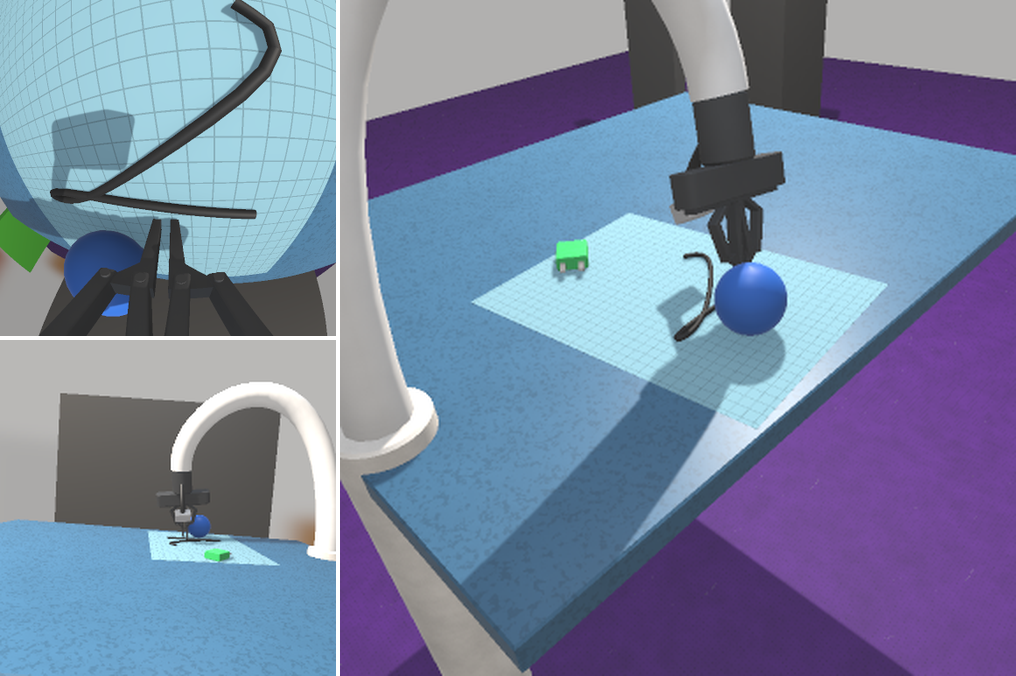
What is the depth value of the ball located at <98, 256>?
7.7 cm
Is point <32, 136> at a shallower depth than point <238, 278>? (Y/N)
Y
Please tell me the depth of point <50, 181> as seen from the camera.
10.7 cm
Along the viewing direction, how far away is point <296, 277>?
34.6 cm
